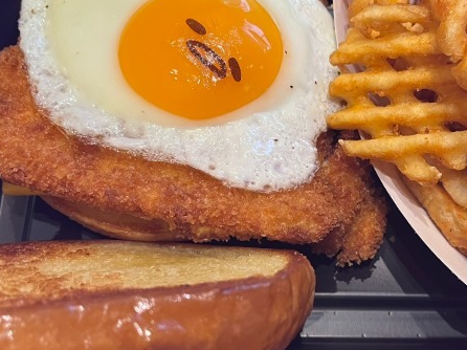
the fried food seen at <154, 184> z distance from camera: 0.212 m.
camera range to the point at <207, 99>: 0.213 m.
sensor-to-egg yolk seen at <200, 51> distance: 0.212 m.
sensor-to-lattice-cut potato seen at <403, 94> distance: 0.202 m.
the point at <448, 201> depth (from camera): 0.206 m.
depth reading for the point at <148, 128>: 0.211 m.
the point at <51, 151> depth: 0.214 m.
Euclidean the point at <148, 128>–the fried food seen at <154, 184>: 0.015 m.
